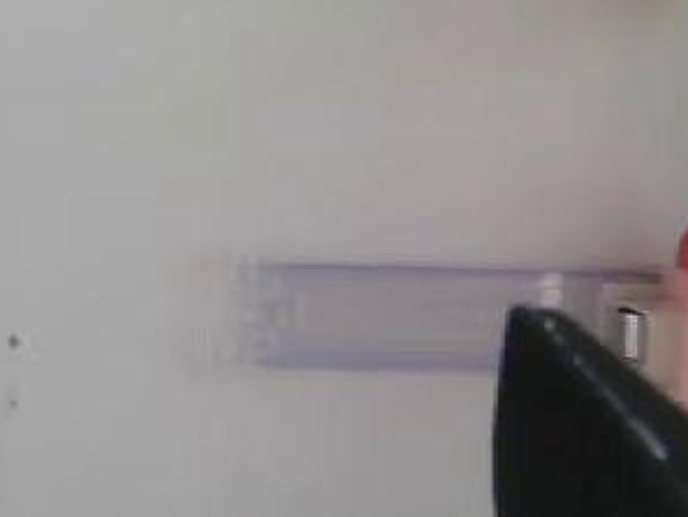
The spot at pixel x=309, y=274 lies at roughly 376 millimetres from the camera.
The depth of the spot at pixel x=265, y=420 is 382 millimetres.
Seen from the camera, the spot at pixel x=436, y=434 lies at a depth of 387 millimetres.
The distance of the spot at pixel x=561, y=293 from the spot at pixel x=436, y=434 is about 61 millimetres.
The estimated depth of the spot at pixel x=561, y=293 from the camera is 383 millimetres.
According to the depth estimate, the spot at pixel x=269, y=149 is 370 millimetres from the camera.
